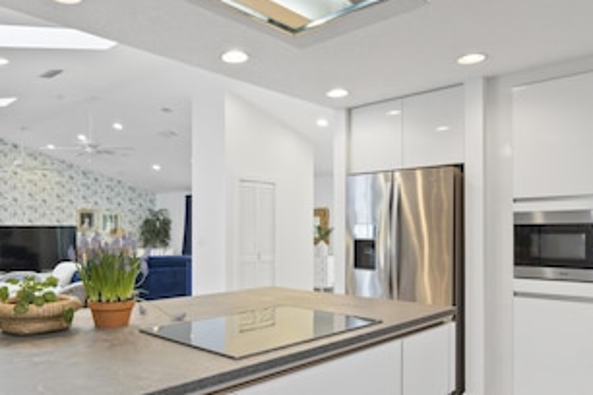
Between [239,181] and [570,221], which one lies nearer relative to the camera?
[570,221]

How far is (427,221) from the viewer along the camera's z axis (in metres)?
3.75

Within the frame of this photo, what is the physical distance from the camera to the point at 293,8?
1837mm

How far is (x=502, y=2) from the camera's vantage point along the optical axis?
252cm

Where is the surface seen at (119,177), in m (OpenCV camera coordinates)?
(-3.87, -0.42, 10.75)

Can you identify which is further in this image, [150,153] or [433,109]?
[150,153]

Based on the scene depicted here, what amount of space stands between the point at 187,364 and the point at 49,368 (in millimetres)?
346

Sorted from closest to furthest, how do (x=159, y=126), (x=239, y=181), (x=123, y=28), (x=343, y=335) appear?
1. (x=343, y=335)
2. (x=123, y=28)
3. (x=239, y=181)
4. (x=159, y=126)

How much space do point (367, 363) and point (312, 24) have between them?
1.23m

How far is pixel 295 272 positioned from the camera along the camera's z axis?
6658 mm

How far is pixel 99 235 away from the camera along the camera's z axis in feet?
5.63

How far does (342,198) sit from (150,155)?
218 inches

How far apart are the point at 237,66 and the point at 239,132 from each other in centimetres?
264

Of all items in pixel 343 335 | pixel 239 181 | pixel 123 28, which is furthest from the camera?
pixel 239 181

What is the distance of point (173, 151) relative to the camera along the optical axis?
8687 millimetres

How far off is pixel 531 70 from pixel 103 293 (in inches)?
122

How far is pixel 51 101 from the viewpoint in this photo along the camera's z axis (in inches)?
248

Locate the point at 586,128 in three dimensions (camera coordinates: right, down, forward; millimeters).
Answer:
(1715, -398, 3324)

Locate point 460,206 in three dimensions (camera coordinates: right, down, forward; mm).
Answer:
(1115, 76, 3721)

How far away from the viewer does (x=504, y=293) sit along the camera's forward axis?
3606 millimetres

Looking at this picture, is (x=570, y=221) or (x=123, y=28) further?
(x=570, y=221)

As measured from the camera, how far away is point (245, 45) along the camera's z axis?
2.90 meters

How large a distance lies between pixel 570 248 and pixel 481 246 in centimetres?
52
